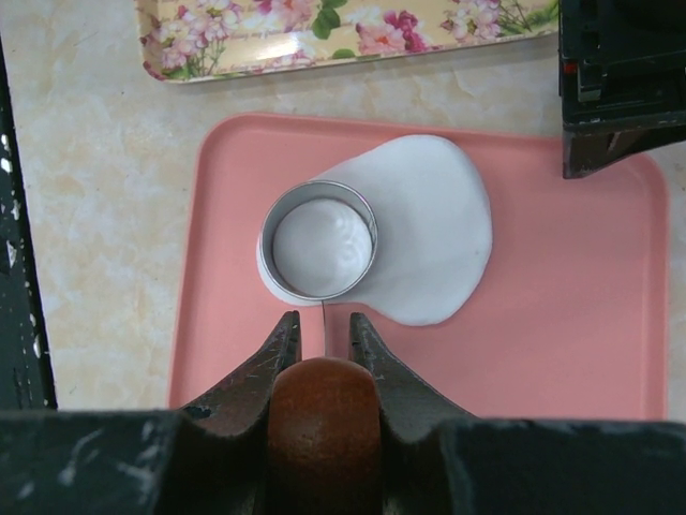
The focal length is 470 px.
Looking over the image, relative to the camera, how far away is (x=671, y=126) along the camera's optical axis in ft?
0.75

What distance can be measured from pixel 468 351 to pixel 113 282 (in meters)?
0.24

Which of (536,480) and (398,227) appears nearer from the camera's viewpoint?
(536,480)

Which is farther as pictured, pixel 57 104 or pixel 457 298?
pixel 57 104

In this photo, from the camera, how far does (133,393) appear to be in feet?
0.97

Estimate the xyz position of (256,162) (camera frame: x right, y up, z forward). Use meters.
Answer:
(-0.058, 0.064, 0.312)

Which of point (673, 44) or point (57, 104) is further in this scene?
point (57, 104)

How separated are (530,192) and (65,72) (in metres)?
0.33

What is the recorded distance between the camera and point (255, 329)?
0.30 meters

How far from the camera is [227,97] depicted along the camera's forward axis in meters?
0.32

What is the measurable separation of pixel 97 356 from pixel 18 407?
5.9 centimetres

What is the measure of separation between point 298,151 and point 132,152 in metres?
0.11

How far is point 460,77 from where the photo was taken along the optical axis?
0.32 m

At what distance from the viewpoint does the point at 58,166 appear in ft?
1.03

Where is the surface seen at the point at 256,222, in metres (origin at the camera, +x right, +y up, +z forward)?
(-0.057, 0.023, 0.307)

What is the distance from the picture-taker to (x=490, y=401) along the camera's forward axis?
0.962ft

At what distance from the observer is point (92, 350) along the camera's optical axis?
300mm
